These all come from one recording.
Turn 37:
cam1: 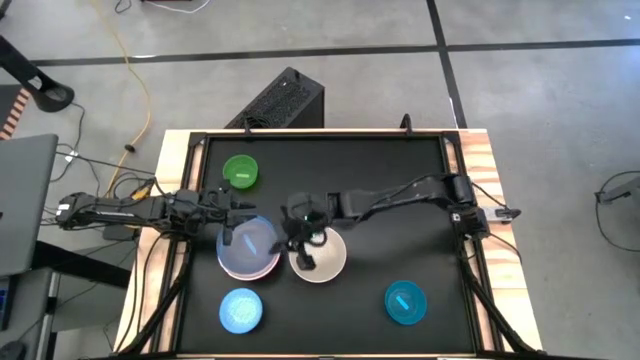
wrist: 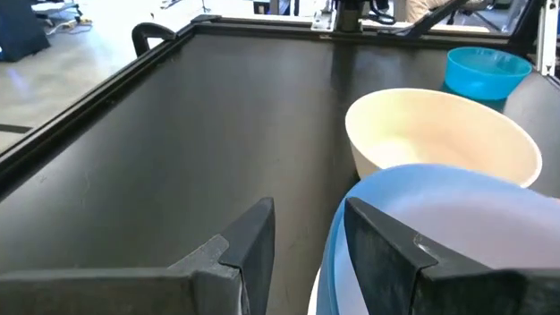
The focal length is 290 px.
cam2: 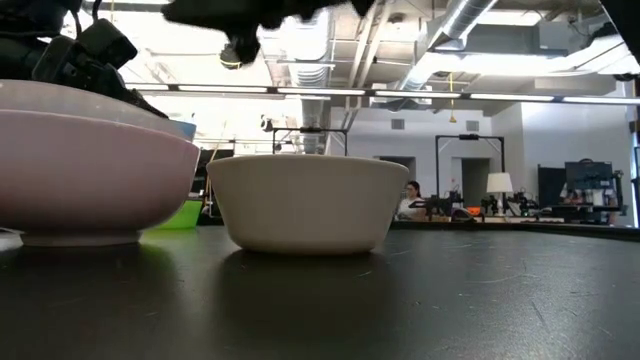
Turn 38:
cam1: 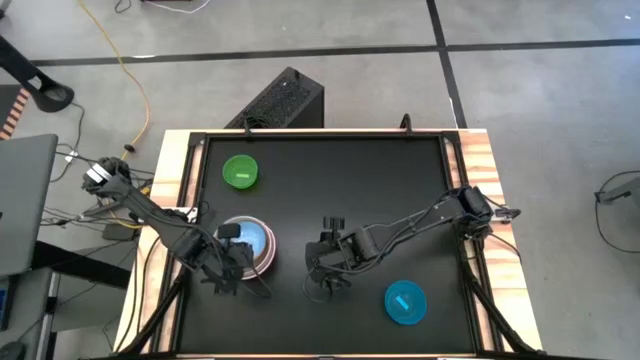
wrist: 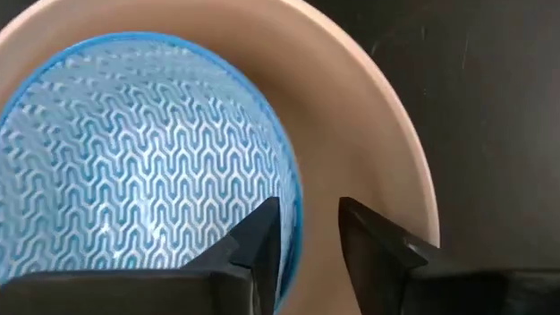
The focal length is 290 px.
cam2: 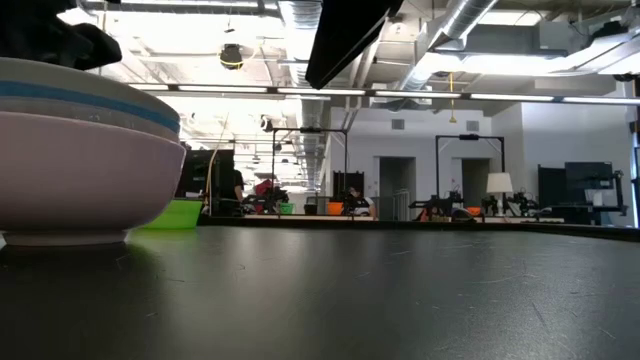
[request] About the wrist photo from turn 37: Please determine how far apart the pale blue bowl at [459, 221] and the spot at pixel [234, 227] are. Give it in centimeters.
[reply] About 12.6 centimeters.
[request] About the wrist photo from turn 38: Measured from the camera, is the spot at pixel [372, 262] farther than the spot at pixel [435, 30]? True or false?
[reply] false
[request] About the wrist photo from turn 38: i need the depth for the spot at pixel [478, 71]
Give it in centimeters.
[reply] About 19.9 centimeters.
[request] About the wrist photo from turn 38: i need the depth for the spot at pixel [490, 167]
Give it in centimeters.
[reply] Somewhere near 20.2 centimeters.
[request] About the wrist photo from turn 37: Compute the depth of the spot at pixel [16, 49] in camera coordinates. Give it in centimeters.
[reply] Roughly 186.1 centimeters.
